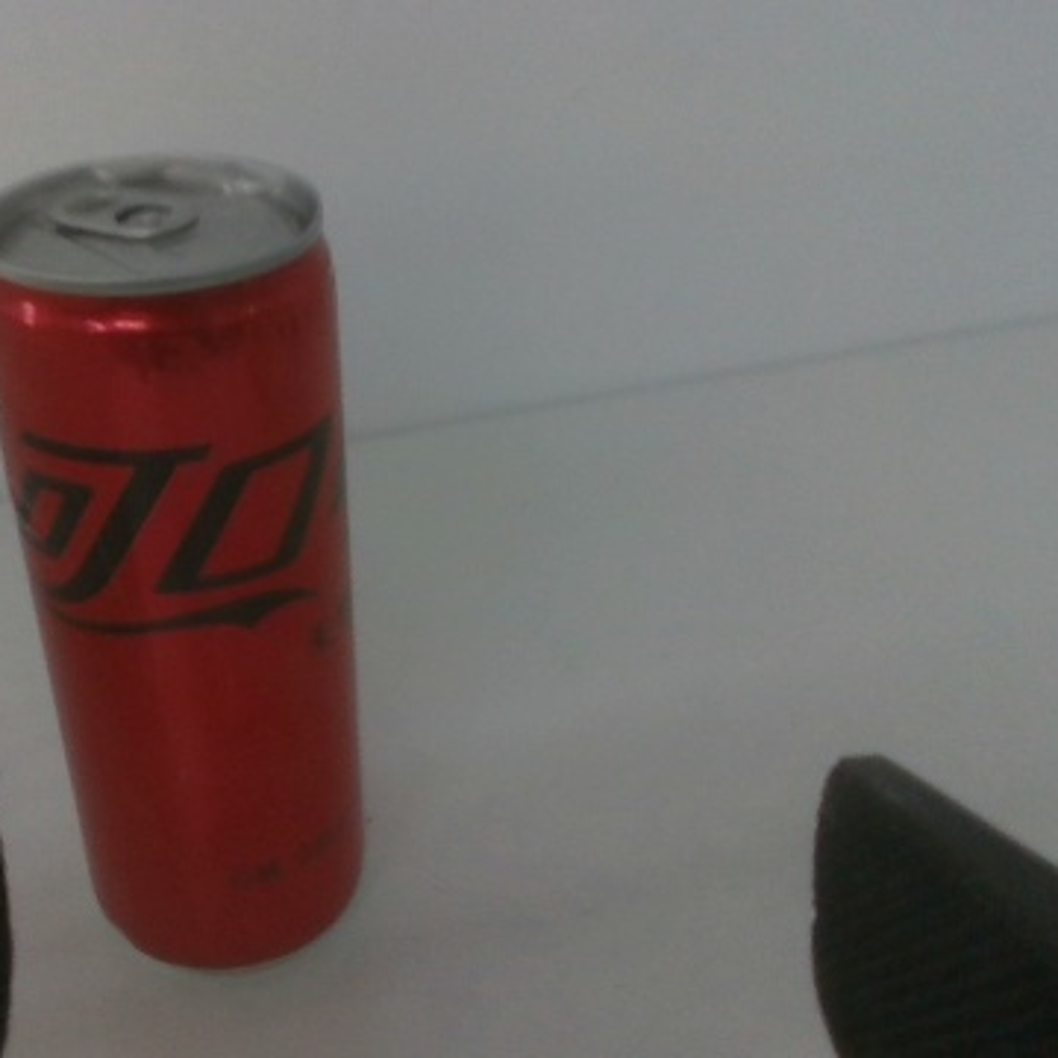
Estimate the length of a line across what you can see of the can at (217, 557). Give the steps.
True size ≈ 5.2 cm
Opposite edges: (30, 581), (348, 541)
Apparent size = √((348 − 30)² + (581 − 541)²) = 321 px
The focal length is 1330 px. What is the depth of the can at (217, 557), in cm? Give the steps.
Depth = focal length × true size ÷ apparent size = 1330 × 5.2 ÷ 321 = 21.5 cm
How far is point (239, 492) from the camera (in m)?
0.197
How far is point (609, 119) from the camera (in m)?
0.422
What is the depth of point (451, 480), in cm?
42.6
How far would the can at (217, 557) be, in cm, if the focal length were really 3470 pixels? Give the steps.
Depth = focal length × true size ÷ apparent size = 3470 × 5.2 ÷ 321 = 56.2 cm
